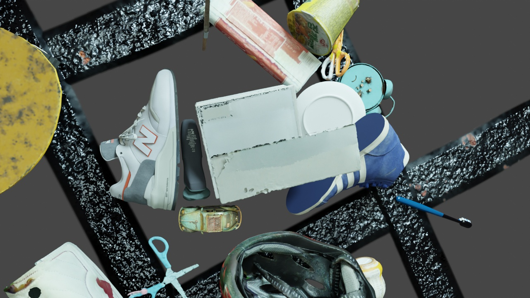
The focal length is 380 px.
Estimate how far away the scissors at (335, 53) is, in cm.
71.0
